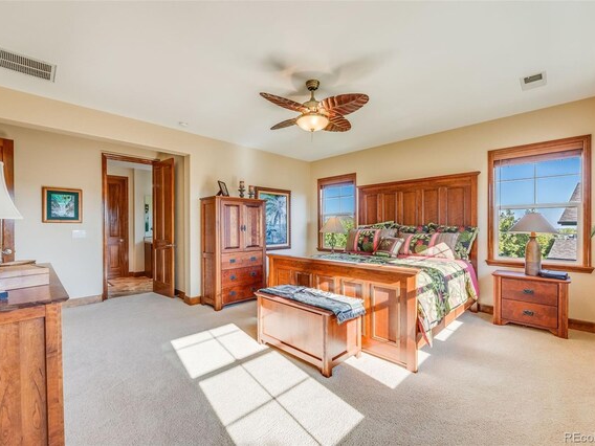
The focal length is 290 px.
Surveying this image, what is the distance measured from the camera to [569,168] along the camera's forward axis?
3.59 m

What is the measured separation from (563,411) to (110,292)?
619 centimetres

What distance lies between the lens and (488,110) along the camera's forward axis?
373 cm

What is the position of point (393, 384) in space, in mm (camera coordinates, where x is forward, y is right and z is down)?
(2237, 738, 1248)

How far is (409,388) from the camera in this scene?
218 cm

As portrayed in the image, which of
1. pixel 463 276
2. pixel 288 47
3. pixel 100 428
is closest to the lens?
pixel 100 428

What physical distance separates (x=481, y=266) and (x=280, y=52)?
384 centimetres

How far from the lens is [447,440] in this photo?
168 cm

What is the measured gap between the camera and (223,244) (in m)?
4.42

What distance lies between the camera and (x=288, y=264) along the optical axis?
351cm

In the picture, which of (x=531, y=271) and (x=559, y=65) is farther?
(x=531, y=271)

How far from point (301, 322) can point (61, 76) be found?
10.8 ft

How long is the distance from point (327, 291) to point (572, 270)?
300cm

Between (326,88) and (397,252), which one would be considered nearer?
(326,88)

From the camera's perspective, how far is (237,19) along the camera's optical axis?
2.07m

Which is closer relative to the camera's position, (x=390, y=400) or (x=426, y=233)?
(x=390, y=400)

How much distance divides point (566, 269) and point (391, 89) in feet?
9.93

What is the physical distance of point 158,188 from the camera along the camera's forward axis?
5.23m

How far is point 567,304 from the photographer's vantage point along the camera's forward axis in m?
3.06

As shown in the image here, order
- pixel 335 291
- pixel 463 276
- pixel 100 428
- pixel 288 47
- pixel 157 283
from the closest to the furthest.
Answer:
1. pixel 100 428
2. pixel 288 47
3. pixel 335 291
4. pixel 463 276
5. pixel 157 283

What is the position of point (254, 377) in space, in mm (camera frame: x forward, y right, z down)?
(2346, -354, 1252)

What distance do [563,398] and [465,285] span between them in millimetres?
1621

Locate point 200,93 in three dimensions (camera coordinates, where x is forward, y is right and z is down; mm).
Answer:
(3226, -1082, -1442)
